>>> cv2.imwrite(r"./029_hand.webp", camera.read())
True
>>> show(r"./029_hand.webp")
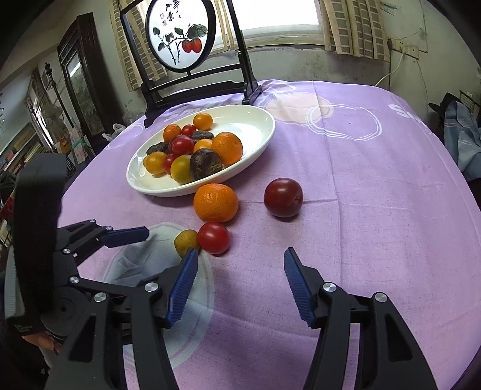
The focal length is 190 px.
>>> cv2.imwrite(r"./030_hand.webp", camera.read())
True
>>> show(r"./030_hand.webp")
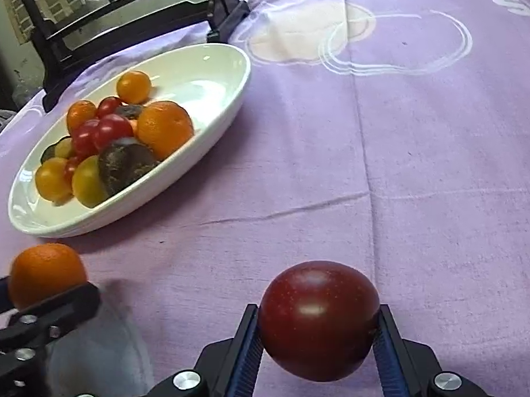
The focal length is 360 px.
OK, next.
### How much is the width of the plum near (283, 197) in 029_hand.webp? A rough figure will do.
4 cm

